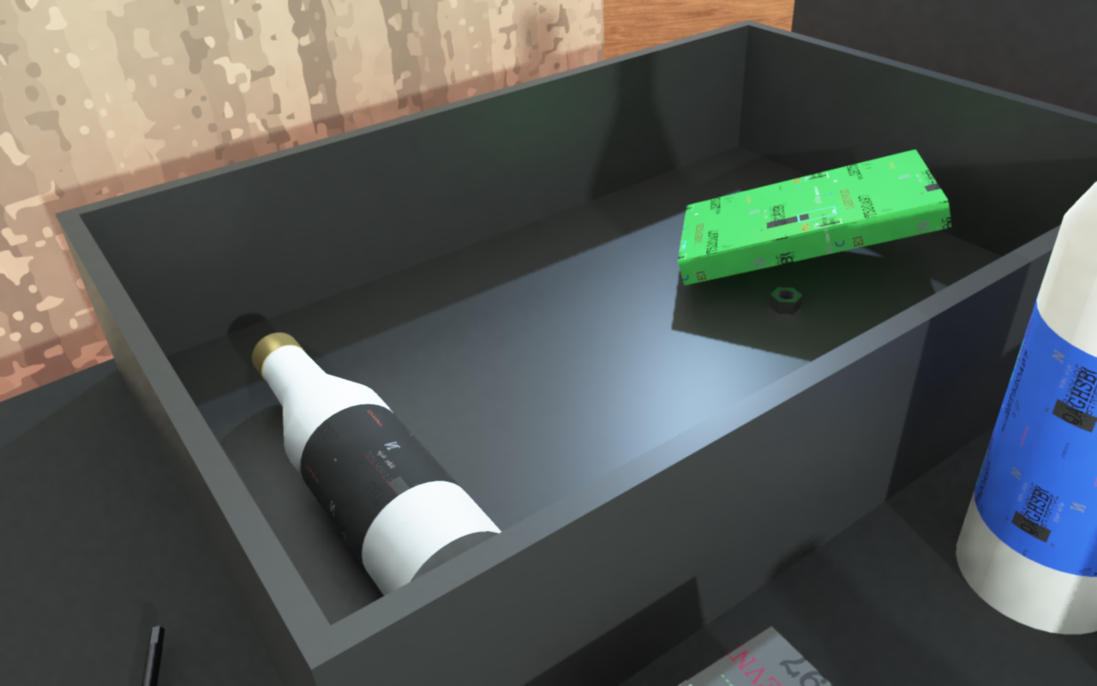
Can you tell me whether the bottle located at column 368, row 470 or the nut located at column 785, row 300 is closer to the camera?
Answer: The bottle sits closer.
Quick sanity check: the book located at column 812, row 217 more than 30 cm out from the camera?
Answer: Yep.
Please tell me the depth of point column 959, row 545 as seen from the camera. Give it in centimeters. A rough figure will do.
Answer: Close to 45 cm.
Is the separation between point column 319, row 306 and the camera under 30 cm?
Answer: Nope.
